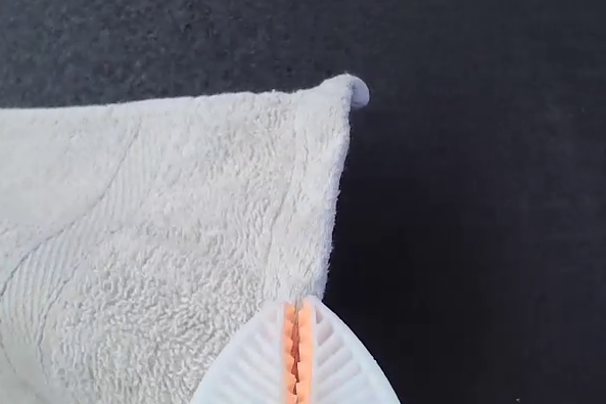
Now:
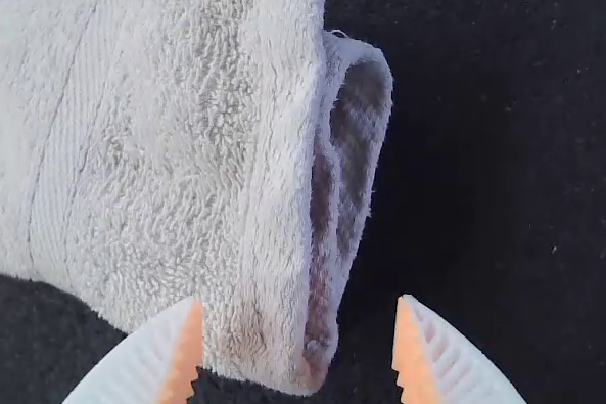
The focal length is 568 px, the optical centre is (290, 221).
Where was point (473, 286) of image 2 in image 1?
out of view
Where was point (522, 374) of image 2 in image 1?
out of view
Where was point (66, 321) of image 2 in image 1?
out of view
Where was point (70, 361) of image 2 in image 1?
out of view
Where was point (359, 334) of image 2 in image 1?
out of view
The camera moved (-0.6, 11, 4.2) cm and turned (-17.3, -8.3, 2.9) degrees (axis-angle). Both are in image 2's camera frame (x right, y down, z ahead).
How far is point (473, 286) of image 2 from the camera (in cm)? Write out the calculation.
Same point in image 1: out of view, so can't triangulate
Estimated depth ≈ 12.4 cm
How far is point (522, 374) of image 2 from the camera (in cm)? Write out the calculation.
Same point in image 1: out of view, so can't triangulate
Estimated depth ≈ 11.8 cm
